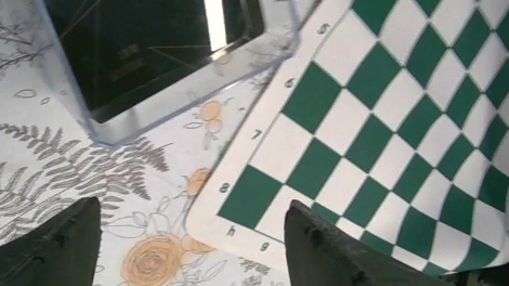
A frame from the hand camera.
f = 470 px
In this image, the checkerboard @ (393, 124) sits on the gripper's right.
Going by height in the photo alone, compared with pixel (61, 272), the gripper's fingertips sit higher.
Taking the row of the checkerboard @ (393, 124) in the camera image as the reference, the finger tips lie below it.
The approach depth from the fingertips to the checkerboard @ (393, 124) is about 15.5 cm.
